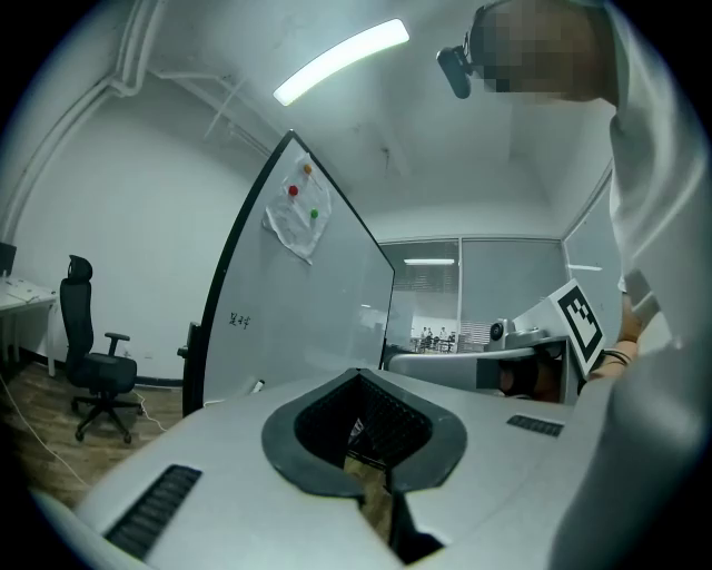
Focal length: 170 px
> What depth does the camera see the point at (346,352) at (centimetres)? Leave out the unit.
76.4
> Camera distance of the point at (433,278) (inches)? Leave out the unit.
73.5
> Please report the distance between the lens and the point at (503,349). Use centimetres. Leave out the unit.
11.7
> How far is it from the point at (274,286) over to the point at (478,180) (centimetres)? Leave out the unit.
282.4
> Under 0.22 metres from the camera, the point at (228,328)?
No
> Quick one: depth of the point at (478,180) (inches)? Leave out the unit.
71.4
